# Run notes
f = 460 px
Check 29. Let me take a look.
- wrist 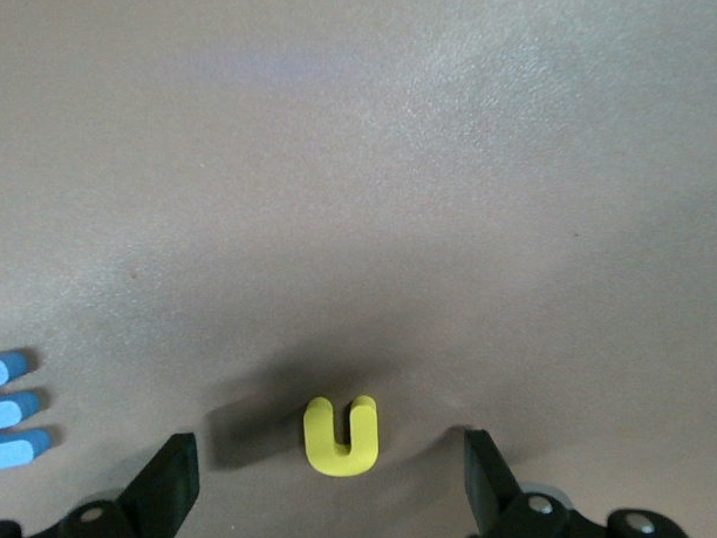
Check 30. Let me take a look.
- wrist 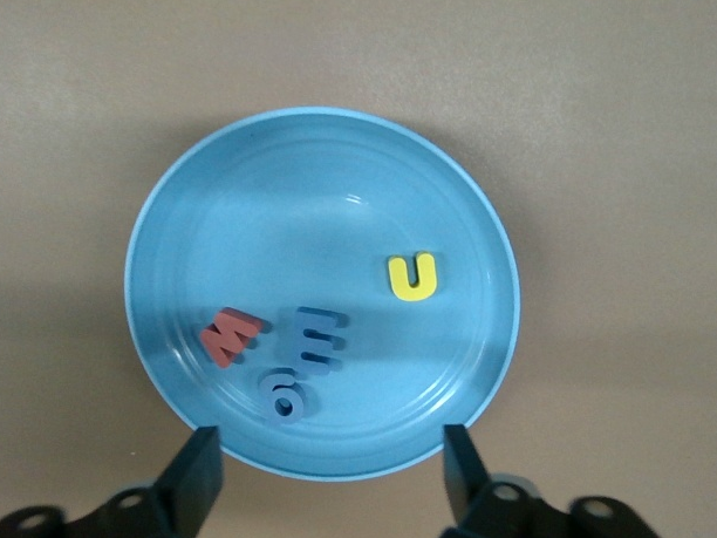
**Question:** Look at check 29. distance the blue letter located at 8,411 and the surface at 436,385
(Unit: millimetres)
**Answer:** 139 mm

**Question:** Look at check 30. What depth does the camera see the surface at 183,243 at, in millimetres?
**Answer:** 236 mm

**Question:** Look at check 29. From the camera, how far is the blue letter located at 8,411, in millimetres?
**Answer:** 146 mm

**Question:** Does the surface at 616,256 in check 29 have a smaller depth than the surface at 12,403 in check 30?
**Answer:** Yes

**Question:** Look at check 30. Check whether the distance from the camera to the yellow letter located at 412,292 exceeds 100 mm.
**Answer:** Yes

